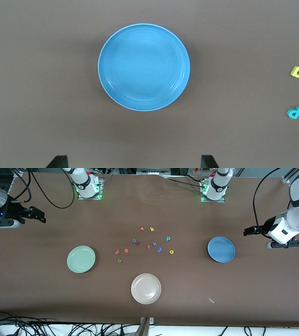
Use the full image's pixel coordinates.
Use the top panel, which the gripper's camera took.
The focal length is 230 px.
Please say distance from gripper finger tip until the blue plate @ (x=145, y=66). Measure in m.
0.347 m away.

